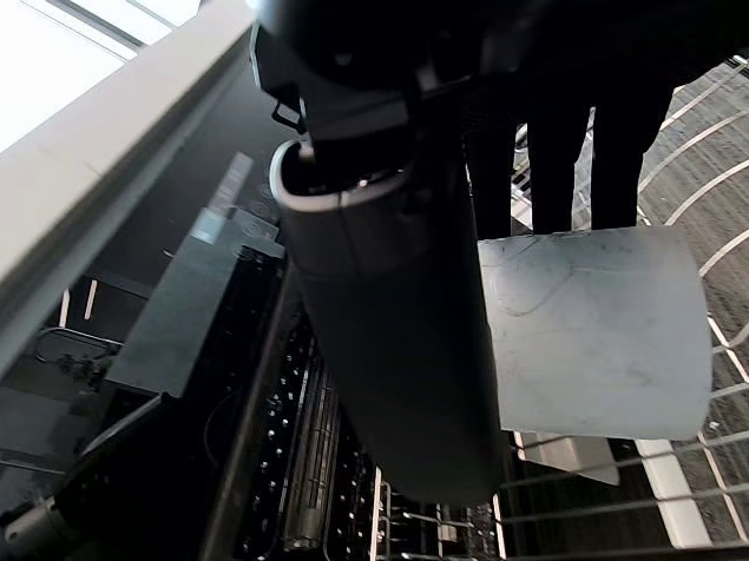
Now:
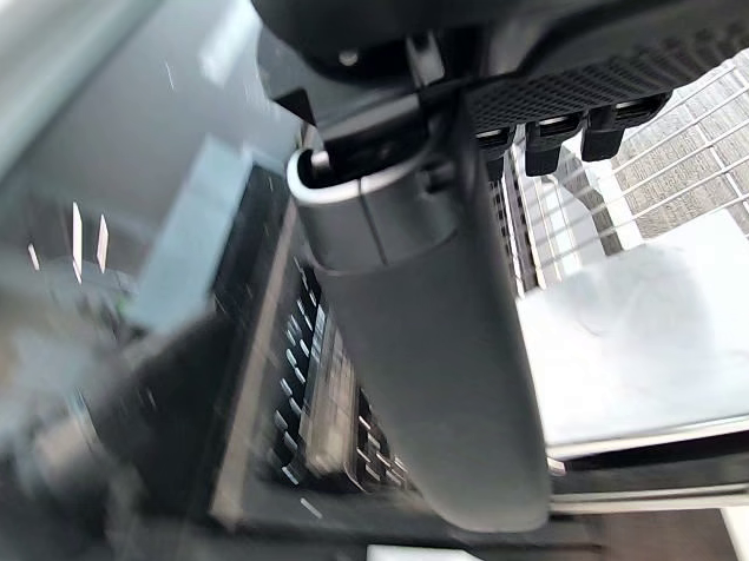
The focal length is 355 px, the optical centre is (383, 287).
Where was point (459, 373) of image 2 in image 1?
on the gripper
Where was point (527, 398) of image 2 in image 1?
on the gripper
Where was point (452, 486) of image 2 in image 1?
on the gripper
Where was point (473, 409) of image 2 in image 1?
on the gripper
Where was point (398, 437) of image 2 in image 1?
on the gripper
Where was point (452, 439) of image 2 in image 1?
on the gripper
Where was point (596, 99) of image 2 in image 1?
on the gripper
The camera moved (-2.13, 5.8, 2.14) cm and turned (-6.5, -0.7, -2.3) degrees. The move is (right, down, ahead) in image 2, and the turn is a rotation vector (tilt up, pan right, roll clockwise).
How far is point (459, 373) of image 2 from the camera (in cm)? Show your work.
Same point in image 1: it moves with the camera, so can't triangulate
Depth: about 6.1 cm
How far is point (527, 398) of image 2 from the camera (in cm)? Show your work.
Same point in image 1: it moves with the camera, so can't triangulate
Depth: about 6.8 cm
